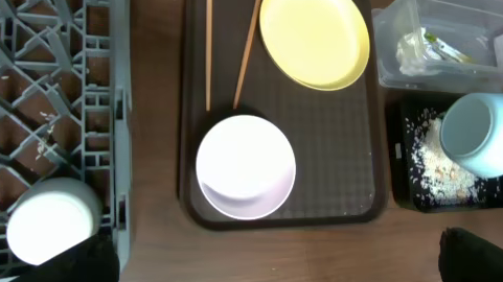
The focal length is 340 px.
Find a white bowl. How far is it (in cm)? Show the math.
Position in the image: (246, 164)
Edge pixels: (245, 115), (245, 218)
Apparent size = 218 − 115 = 103 px
True size ≈ 12.0 cm
Distance = focal length × true size ÷ apparent size = 340 × 12.0 ÷ 103 = 39.6 cm
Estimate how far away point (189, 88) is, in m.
0.43
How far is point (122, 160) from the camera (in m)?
0.29
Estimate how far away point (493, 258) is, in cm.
7.4
